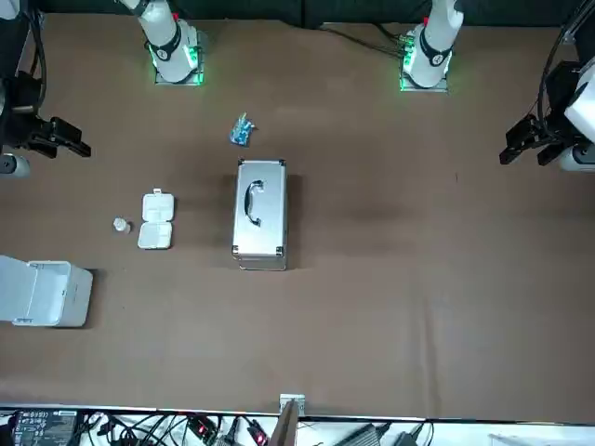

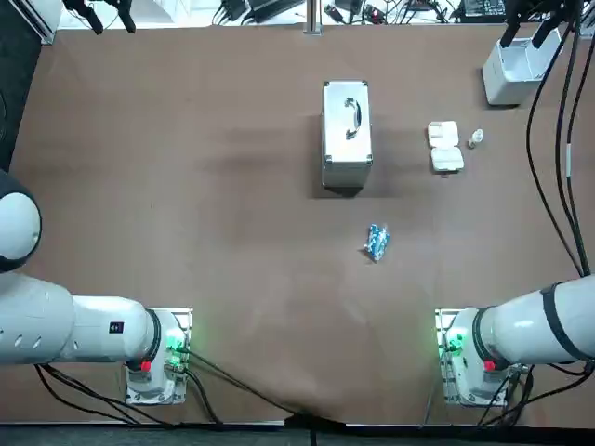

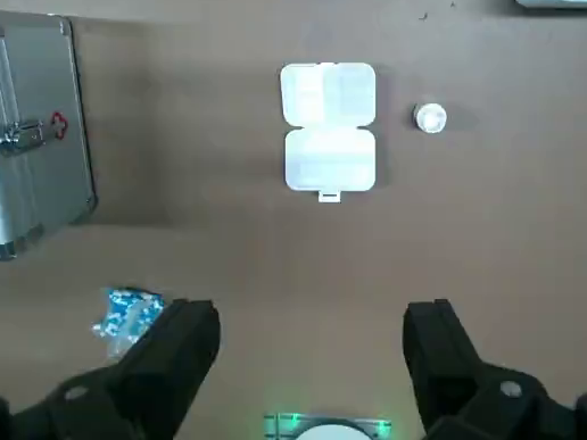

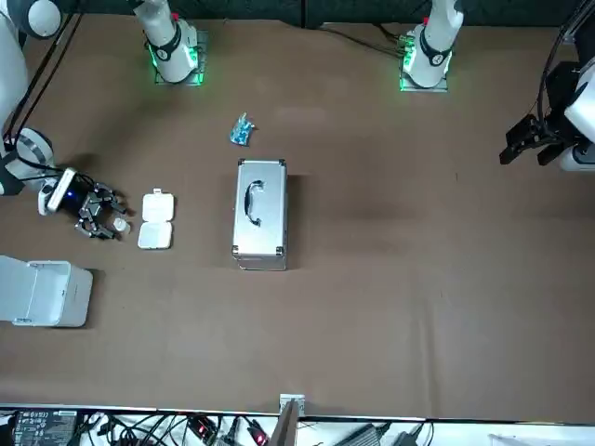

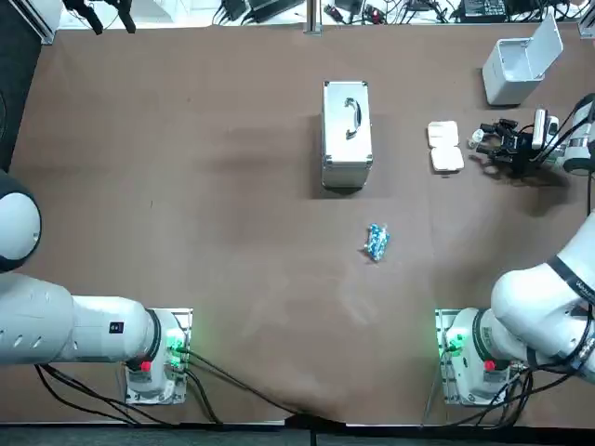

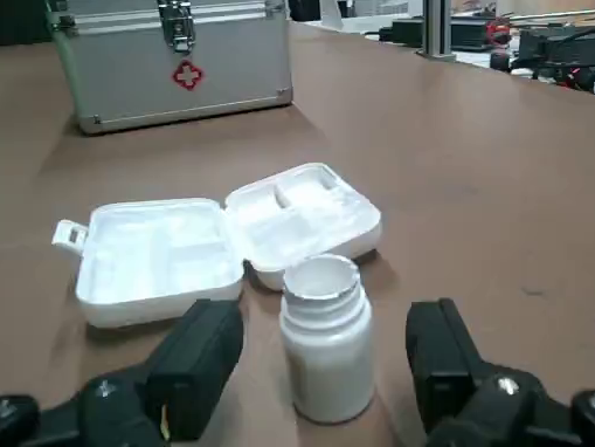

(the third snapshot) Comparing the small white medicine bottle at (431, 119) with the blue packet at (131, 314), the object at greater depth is the blue packet.
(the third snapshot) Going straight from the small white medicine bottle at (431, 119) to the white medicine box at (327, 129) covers 5.0 inches.
